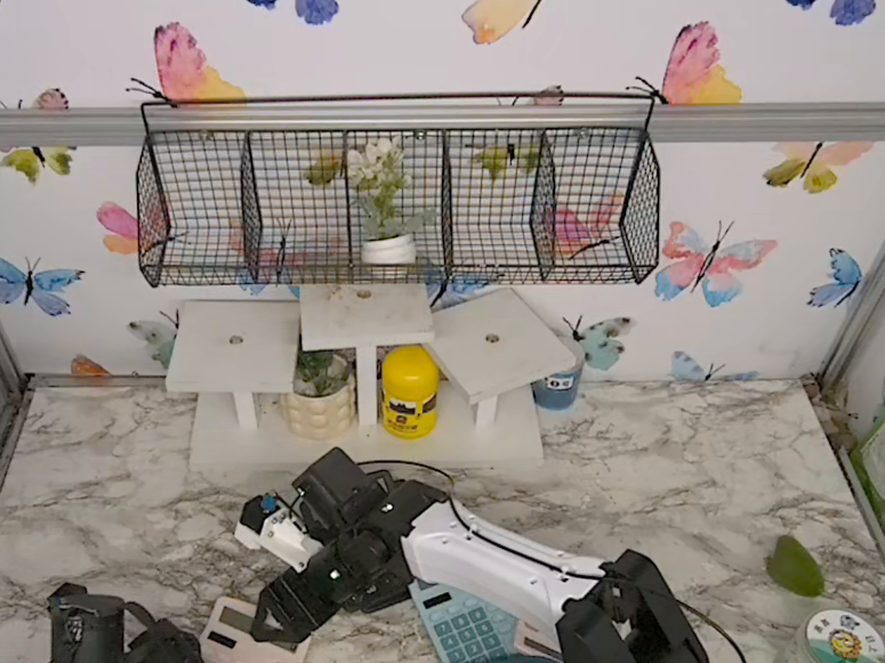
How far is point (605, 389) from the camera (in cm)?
123.0
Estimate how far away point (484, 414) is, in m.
1.15
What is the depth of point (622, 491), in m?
1.12
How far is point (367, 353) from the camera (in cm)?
106.7
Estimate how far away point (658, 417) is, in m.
1.20
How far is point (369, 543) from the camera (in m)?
0.76
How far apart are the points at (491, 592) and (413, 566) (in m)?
0.08
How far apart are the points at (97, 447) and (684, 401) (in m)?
0.82
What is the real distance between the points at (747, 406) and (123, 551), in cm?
86.4
